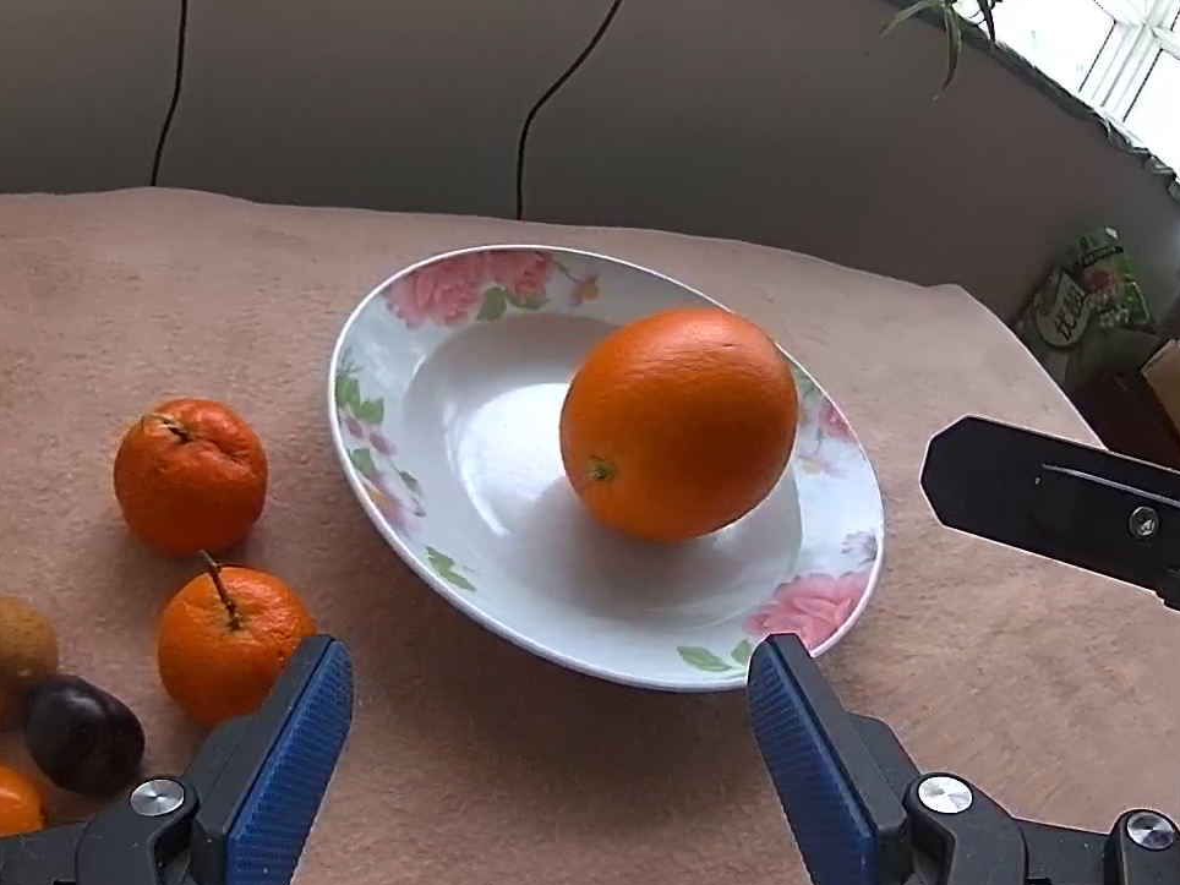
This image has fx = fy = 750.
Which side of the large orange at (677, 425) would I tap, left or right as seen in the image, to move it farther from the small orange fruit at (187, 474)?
Left
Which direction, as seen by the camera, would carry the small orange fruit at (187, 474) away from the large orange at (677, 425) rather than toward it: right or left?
Left
